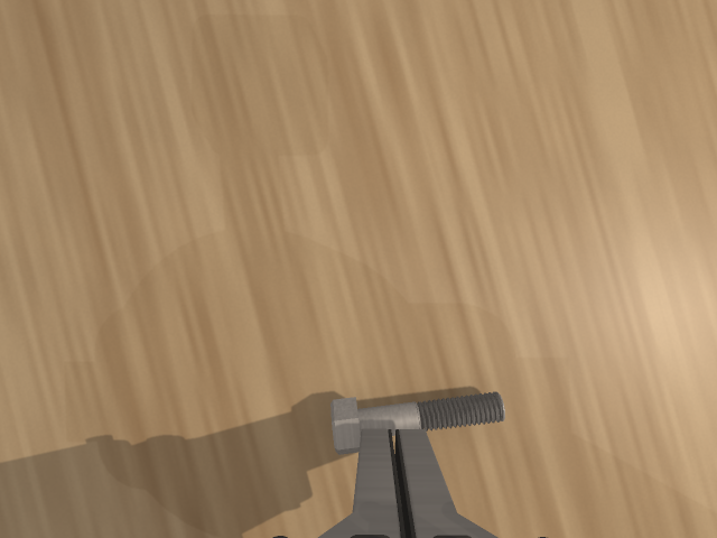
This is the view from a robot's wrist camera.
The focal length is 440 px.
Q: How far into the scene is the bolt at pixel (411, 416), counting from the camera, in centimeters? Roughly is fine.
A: roughly 11 cm
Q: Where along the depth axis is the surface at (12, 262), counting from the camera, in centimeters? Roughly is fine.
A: roughly 12 cm
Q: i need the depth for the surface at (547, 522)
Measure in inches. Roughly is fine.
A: roughly 5 in
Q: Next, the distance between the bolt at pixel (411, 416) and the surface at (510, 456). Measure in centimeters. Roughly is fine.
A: roughly 3 cm
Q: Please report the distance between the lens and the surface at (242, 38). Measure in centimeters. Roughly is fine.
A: roughly 12 cm
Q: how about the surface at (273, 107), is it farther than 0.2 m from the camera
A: no
